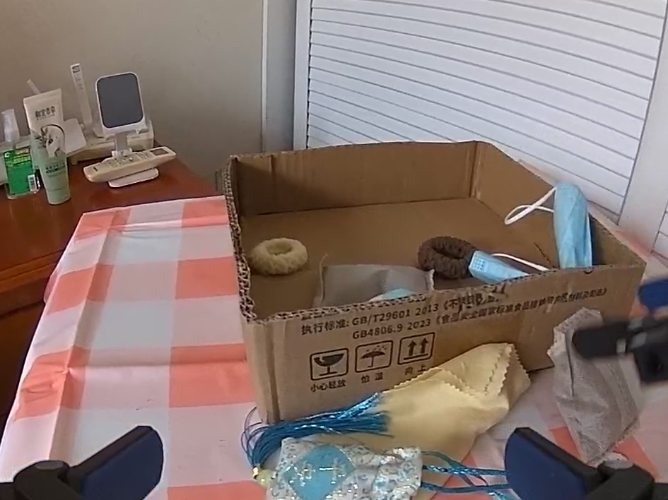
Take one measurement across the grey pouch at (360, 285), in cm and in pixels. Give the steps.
Physical size: about 7.8 cm
Endpoints: (319, 285), (433, 285)
Apparent size = 433 - 319 = 114 px
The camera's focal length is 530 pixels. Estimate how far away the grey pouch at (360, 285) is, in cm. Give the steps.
Depth = focal length * physical size / apparent size = 530 * 7.8 / 114 = 36.3 cm
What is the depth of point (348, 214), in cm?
48.8
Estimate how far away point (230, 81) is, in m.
0.991
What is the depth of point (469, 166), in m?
0.506
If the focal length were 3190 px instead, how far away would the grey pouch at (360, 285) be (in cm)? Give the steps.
Depth = focal length * physical size / apparent size = 3190 * 7.8 / 114 = 218.3 cm
